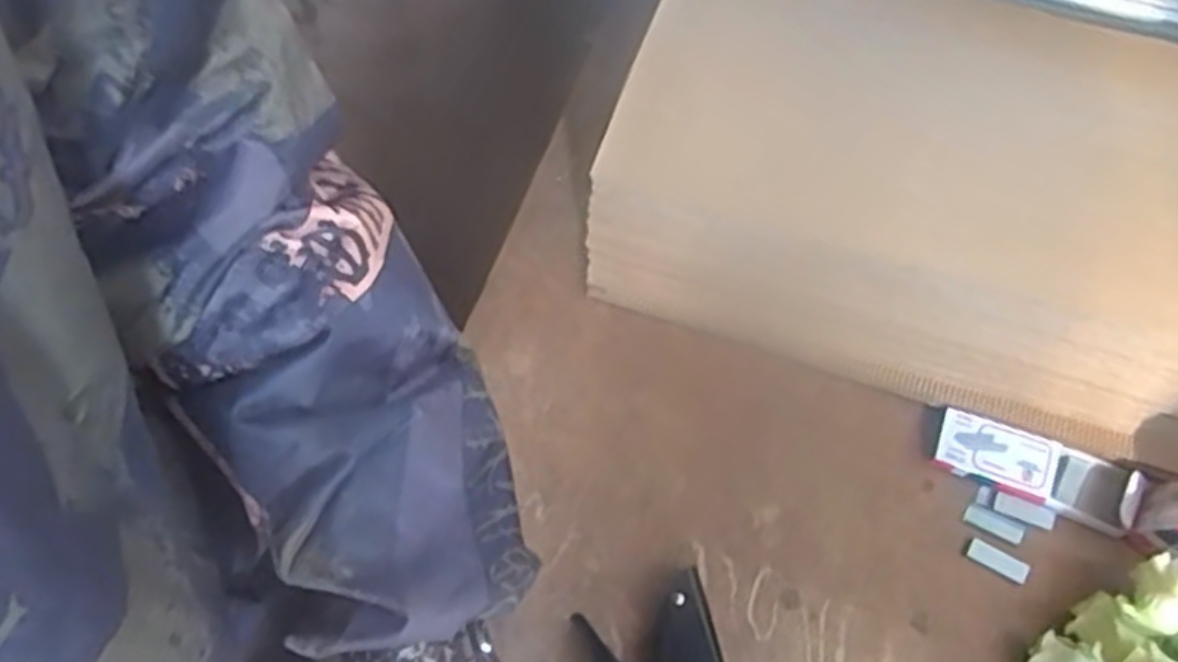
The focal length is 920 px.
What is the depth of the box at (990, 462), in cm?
55.6
